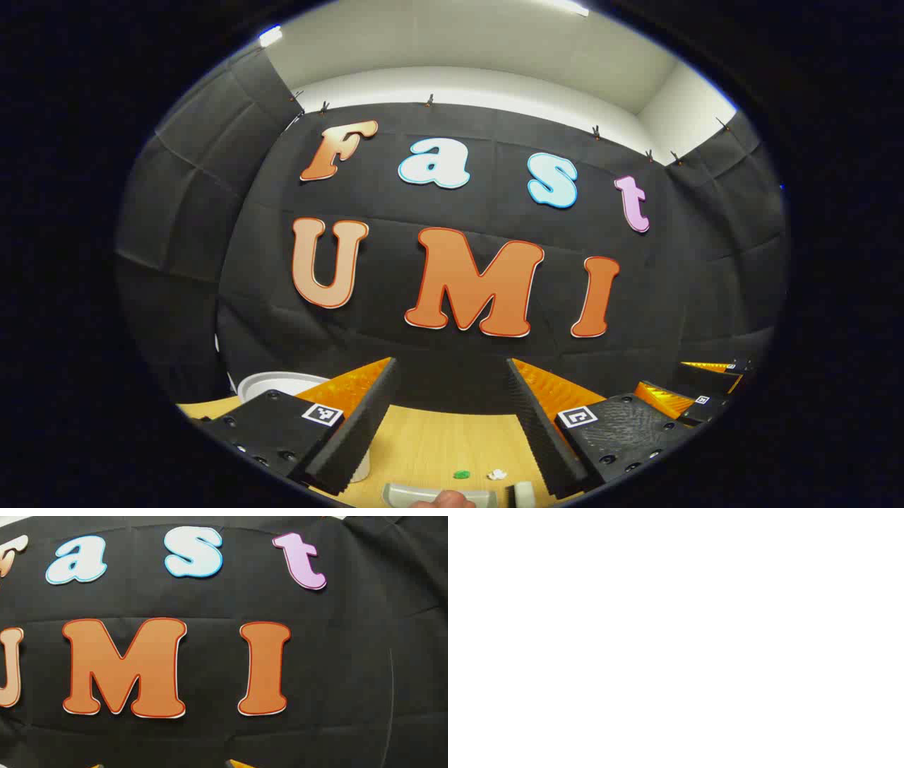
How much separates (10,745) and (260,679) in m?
0.773

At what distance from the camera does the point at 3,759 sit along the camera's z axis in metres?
0.365

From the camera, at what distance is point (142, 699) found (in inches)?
21.12

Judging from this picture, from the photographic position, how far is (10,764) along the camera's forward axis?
14.86 inches

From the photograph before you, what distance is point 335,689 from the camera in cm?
66.9

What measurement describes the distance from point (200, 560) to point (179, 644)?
0.311 m

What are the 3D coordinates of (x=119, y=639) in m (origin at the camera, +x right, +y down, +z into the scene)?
(-0.271, -0.010, 0.561)

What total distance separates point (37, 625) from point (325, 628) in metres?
0.890

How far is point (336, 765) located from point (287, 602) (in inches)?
24.76

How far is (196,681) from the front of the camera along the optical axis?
1.907ft

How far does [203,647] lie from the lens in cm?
60.5

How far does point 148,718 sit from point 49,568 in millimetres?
634

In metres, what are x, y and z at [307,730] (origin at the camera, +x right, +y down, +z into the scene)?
(0.268, 0.281, 0.621)

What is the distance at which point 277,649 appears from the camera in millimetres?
646

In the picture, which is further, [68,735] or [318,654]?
[318,654]

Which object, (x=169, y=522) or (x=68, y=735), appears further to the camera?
(x=169, y=522)

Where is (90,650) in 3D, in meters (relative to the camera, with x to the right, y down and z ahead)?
(-0.349, 0.019, 0.537)

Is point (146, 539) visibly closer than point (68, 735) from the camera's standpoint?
No

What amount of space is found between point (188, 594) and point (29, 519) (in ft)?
2.804

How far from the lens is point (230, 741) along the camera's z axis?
0.570 meters

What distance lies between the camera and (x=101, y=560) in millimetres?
623
